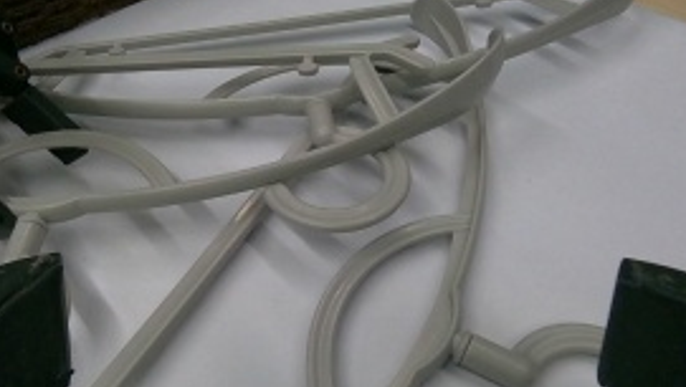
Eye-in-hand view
Q1. The spot at (193,246) — depth (m)?
A1. 0.246 m

Q2. What's the camera-distance offset of the spot at (570,155) beyond the spot at (221,264) (m)?
A2. 0.055 m

Q3. Find the depth of the spot at (117,289). (in m)
A3. 0.229 m

Q4. So how far away from us is the spot at (72,251) in this picture (m)?
A4. 0.243 m

